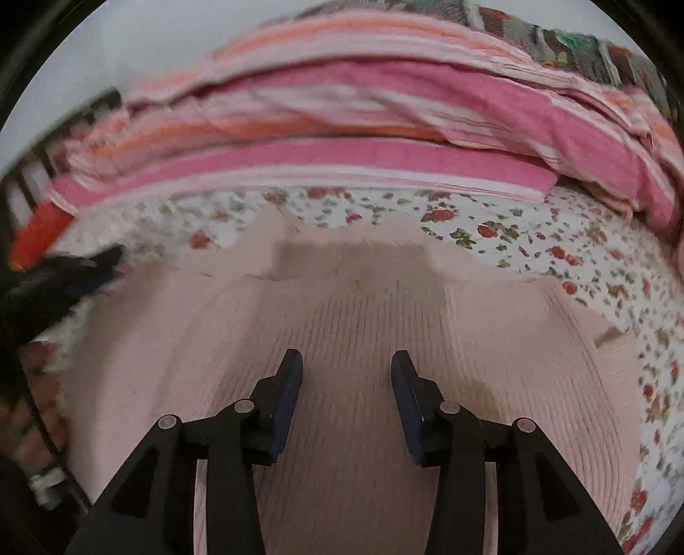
In three-dimensional space, how far apart are the pale pink ribbed knit sweater near (x=351, y=325) and point (x=340, y=224)?
~4.6 inches
Camera-to-point (x=485, y=303) range?
~6.0 inches
Please report the distance between the lens and the pale pink ribbed knit sweater near (x=351, y=325).
~5.8 inches
Point (x=353, y=353) and point (x=443, y=261): which of them is farther from the lens?
Point (x=443, y=261)
